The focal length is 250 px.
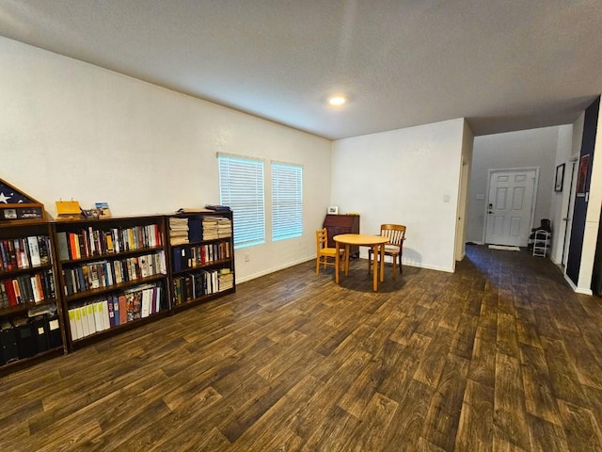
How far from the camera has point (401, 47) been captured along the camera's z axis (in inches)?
80.3

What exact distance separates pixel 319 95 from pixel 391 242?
2685mm

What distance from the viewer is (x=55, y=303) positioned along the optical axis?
2.14m

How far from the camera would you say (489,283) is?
3.72 metres

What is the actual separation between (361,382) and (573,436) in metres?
1.15

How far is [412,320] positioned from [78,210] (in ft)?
11.1

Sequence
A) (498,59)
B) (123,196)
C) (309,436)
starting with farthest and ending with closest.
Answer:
(123,196) > (498,59) > (309,436)

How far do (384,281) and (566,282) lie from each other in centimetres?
272

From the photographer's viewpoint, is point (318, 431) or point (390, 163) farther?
point (390, 163)

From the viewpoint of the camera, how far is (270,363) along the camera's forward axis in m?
2.00

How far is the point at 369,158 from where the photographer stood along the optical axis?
498 centimetres

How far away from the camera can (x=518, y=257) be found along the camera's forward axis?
5.32 metres

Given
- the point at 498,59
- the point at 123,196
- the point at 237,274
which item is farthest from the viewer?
the point at 237,274

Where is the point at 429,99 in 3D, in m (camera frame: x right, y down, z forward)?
(1.60, -1.58, 3.13)

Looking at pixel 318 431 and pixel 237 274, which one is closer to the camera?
pixel 318 431

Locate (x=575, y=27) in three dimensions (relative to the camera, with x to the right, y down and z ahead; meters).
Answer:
(1.95, -1.41, 1.78)

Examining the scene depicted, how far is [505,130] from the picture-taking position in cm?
475

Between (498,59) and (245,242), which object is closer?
(498,59)

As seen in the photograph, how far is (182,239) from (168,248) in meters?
0.19

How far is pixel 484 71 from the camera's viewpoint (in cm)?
240

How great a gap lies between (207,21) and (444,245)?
4.38 meters

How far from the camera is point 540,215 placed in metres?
6.14

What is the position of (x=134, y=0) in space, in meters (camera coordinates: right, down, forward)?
(-1.04, -1.41, 1.57)
